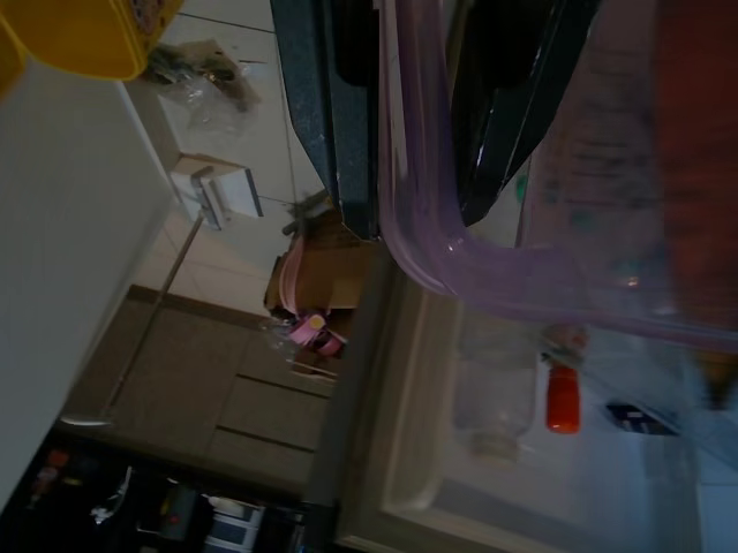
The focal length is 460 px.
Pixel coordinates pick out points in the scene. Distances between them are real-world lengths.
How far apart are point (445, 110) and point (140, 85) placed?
3.488ft

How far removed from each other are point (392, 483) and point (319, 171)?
27.5 cm

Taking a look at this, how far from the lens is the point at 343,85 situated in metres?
0.067

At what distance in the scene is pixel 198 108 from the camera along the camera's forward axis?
0.918 m

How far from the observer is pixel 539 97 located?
69 millimetres

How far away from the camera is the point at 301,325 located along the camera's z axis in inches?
41.48

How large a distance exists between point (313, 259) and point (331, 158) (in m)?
1.050

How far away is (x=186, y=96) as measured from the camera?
0.903 metres

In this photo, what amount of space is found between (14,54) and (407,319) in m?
0.789

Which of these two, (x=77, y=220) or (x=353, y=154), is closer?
(x=353, y=154)

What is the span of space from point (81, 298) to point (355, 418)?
2.784ft

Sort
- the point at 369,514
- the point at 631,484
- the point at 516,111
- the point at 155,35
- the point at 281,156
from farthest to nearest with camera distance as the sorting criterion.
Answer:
the point at 281,156, the point at 155,35, the point at 631,484, the point at 369,514, the point at 516,111

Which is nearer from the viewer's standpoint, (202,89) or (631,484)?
(631,484)

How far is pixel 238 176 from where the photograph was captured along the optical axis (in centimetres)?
116.1

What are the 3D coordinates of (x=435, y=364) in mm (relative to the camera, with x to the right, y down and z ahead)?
(46, 60, 338)

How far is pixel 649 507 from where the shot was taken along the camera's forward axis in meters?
0.497

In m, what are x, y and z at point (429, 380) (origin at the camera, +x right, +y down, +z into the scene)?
(0.041, 0.071, 0.333)

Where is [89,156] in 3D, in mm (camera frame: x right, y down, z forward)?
(-548, -247, 877)

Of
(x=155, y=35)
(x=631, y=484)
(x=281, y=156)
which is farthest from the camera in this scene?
(x=281, y=156)

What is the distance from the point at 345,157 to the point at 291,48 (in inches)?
0.70

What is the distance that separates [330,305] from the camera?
105.0 cm

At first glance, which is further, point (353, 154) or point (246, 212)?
point (246, 212)

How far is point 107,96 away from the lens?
88.8cm
